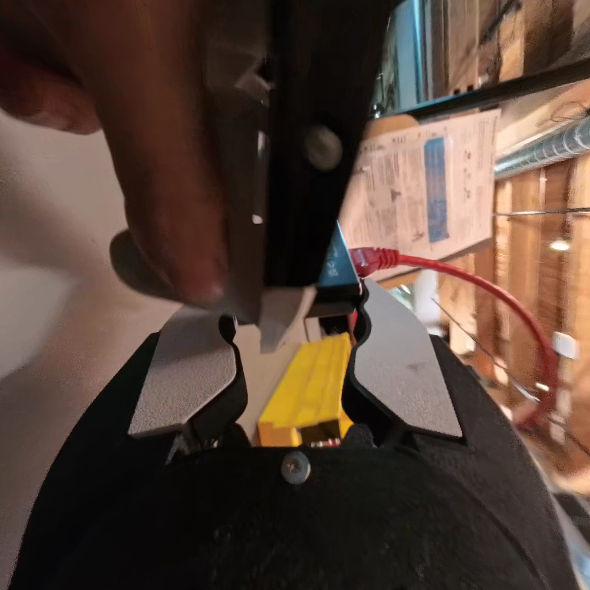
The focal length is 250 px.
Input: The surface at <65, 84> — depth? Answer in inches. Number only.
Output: 2.5
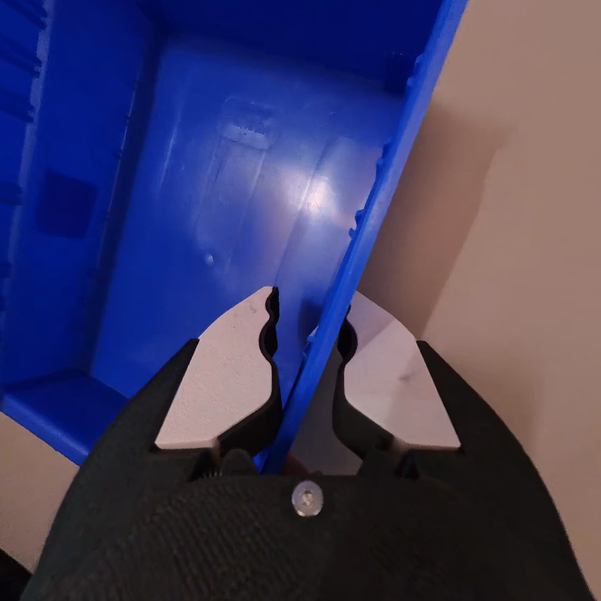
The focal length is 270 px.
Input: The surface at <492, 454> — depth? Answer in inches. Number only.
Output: 2.3
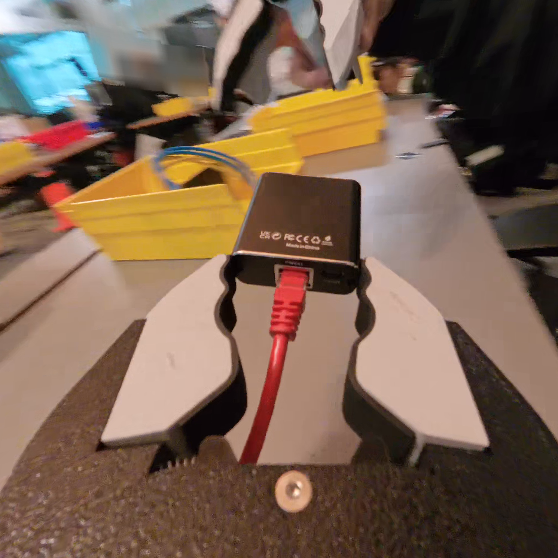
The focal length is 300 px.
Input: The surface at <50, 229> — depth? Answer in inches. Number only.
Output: 137.2
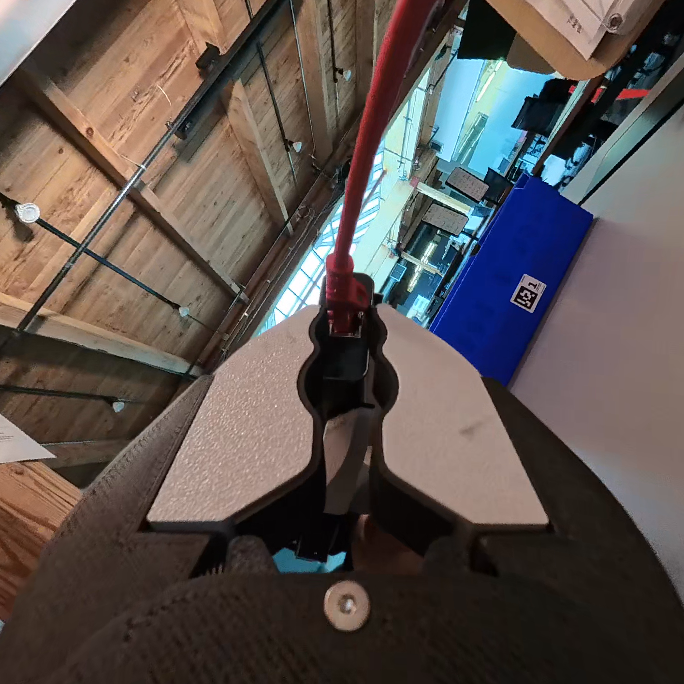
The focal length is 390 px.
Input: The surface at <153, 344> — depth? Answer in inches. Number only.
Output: 185.8
